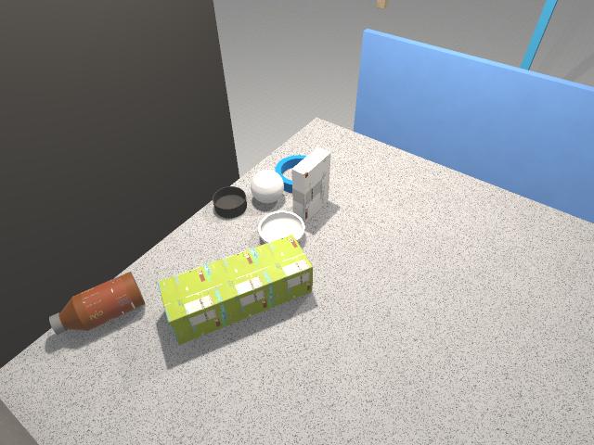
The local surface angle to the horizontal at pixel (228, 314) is 90 deg.
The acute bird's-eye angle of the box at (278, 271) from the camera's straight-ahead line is 66 deg.
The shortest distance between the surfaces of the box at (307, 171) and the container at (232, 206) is 4 inches.
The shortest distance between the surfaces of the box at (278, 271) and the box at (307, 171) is 3 inches.
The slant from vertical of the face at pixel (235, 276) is 90 deg.
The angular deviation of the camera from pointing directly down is 43 deg.
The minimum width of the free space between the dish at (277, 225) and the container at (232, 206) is 2 inches.
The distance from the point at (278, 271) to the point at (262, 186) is 8 inches.
